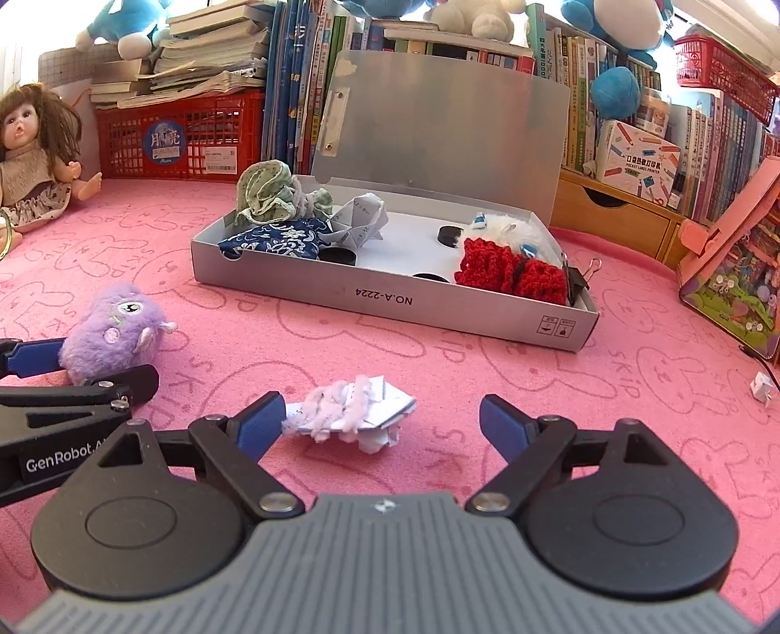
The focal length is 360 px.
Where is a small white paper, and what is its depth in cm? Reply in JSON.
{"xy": [359, 221], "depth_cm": 31.2}
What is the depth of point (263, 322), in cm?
22.9
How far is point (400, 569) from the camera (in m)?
0.041
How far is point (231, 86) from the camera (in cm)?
35.5
